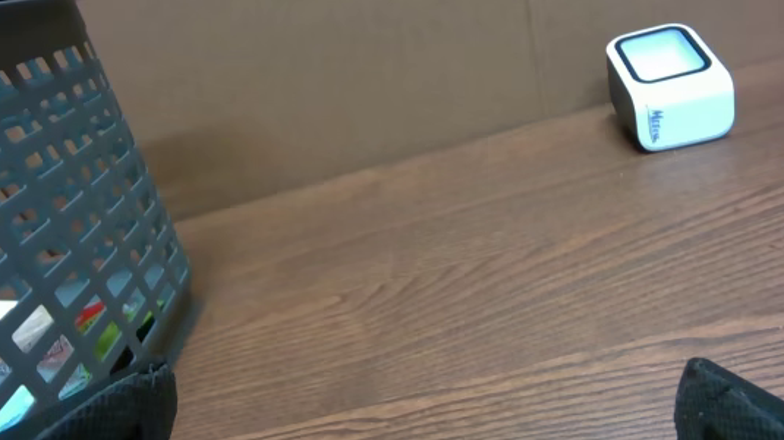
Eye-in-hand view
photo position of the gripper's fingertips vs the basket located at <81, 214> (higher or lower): lower
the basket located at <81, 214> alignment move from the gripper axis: left by 0.218 m, then down by 0.061 m
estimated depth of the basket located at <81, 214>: 0.305 m
